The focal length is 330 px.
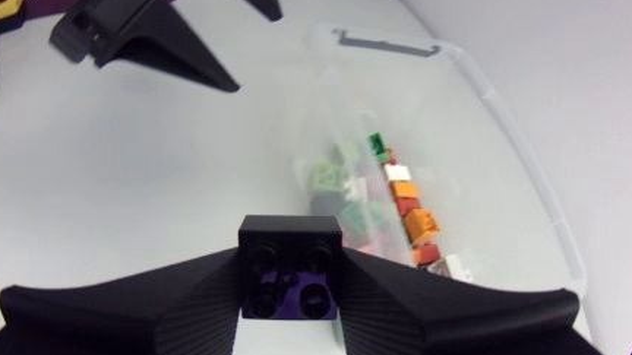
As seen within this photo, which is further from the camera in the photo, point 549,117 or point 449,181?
point 549,117

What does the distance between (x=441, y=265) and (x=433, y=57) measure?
220 mm

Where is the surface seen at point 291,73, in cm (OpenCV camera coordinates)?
(-3.5, -15.6, 48.3)

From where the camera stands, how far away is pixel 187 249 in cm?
30.3

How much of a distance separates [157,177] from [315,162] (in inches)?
6.74

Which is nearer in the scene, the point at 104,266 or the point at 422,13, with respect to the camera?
the point at 104,266

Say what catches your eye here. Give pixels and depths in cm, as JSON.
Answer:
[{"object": "dark brick", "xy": [288, 237], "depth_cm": 9.7}]

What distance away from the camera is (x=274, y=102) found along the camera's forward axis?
439 millimetres

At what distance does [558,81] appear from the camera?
458 millimetres

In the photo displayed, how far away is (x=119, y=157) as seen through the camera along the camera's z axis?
32.8cm

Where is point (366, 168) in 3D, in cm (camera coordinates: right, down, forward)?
(3.0, -0.5, 19.9)

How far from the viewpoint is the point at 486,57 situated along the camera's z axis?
598 mm

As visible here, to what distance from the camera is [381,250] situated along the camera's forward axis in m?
0.19

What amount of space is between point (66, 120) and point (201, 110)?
0.18 meters

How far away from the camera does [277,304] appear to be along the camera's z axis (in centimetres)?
9.5

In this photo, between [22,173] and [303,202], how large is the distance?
1.110 feet

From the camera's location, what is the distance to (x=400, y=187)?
378 millimetres

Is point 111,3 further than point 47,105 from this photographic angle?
No
